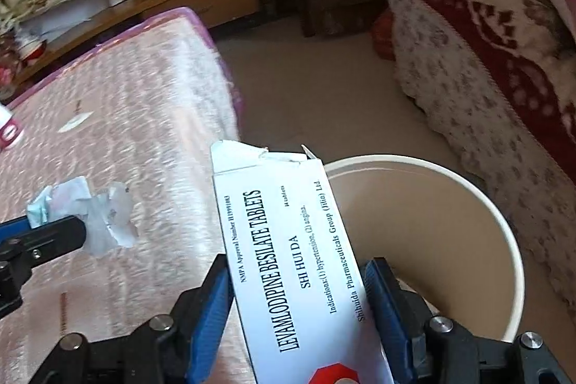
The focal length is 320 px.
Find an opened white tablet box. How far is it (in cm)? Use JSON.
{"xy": [292, 279], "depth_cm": 10.4}
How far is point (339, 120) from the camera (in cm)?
96.9
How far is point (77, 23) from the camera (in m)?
1.311
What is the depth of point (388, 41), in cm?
110.0
